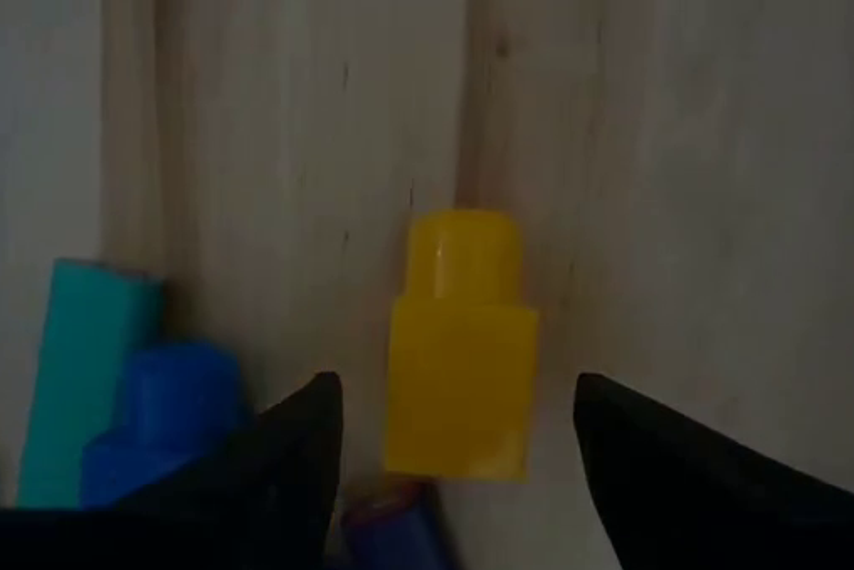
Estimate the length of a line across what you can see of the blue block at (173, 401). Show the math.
Physical size ≈ 3.8 cm
Endpoints: (84, 447), (239, 368)
Size in pixels = sqrt((239 - 84)^2 + (447 - 368)^2) = 174 px
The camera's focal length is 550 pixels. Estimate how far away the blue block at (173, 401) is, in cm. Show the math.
Distance from the camera = focal length * physical size / size in pixels = 550 * 3.8 / 174 = 12.0 cm
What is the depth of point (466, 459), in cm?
12.1
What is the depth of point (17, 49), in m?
0.140
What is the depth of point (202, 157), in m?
0.143
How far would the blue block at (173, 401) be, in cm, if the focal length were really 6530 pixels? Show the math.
Distance from the camera = focal length * physical size / size in pixels = 6530 * 3.8 / 174 = 142.6 cm
